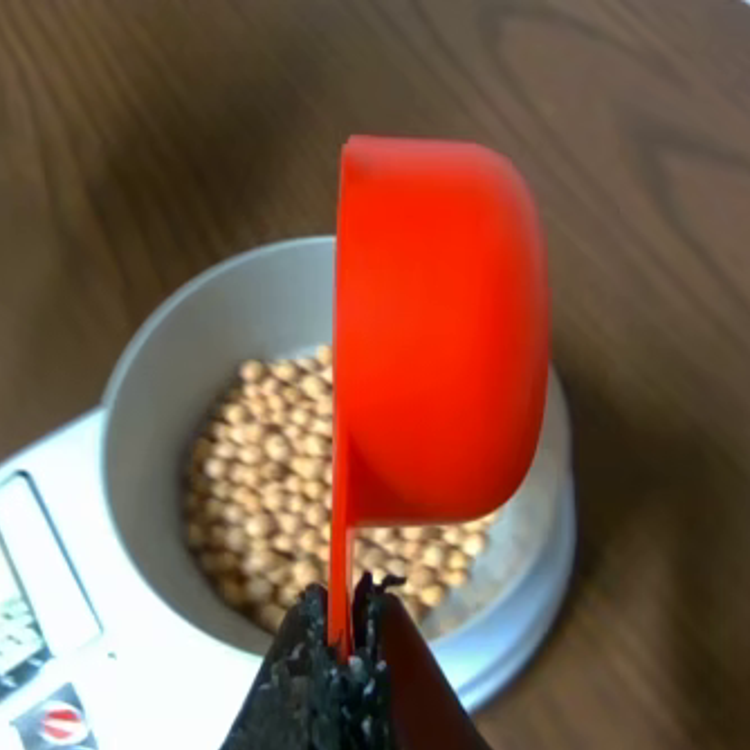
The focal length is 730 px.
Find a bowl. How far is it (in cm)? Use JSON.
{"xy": [250, 313], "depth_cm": 22.4}
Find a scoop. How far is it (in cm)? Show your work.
Pixel: (438, 317)
Edges: (334, 397), (543, 402)
Size in the image = sqrt((543 - 334)^2 + (402 - 397)^2) = 209 px
True size ≈ 2.9 cm
Depth = focal length * true size / size in the image = 730 * 2.9 / 209 = 10.1 cm
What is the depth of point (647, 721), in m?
0.228
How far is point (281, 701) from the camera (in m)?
0.072
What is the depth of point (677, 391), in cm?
27.7
